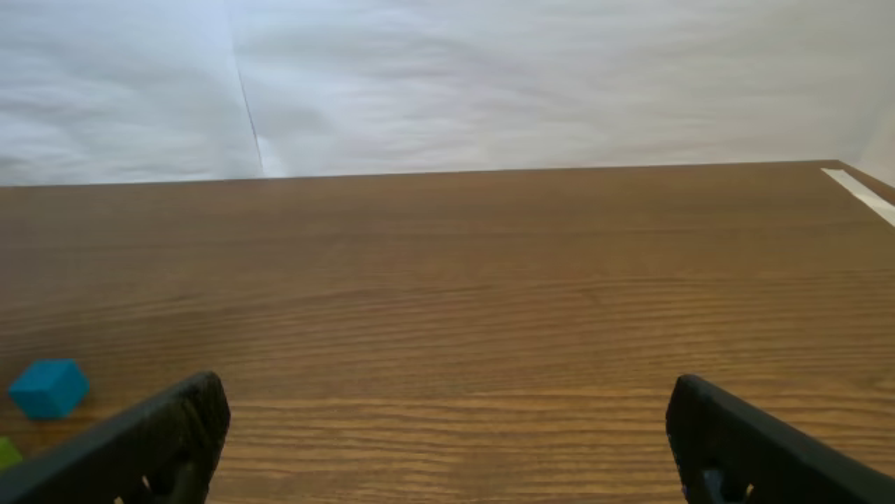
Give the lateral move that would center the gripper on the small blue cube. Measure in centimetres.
left by 26

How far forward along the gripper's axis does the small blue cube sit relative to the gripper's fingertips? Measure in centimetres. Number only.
14

